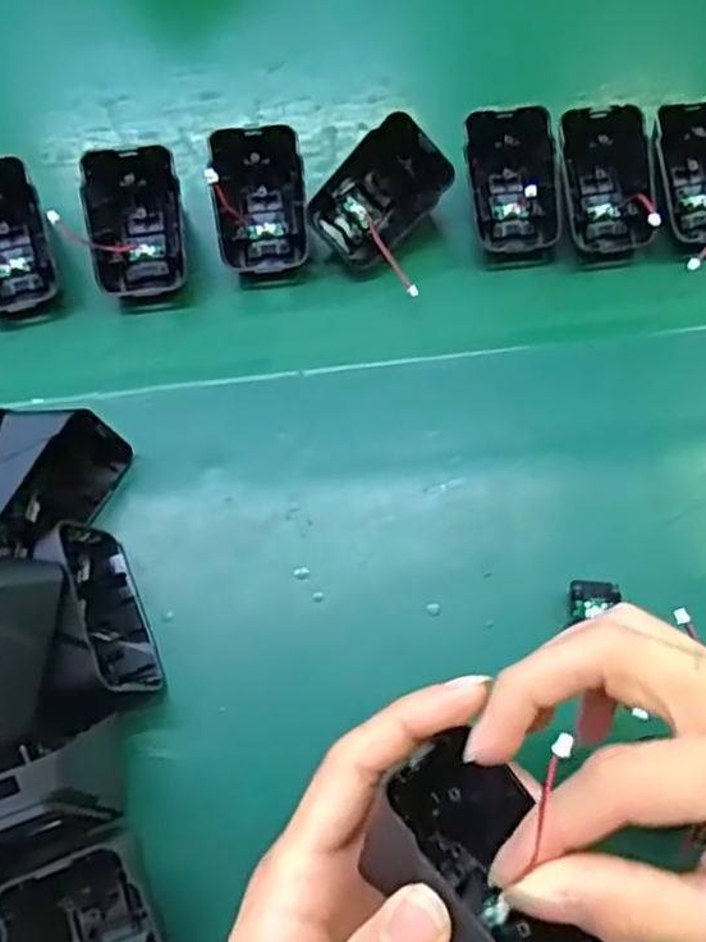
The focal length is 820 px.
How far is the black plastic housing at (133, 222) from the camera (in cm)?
39.4
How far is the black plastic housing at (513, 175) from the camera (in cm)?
41.0
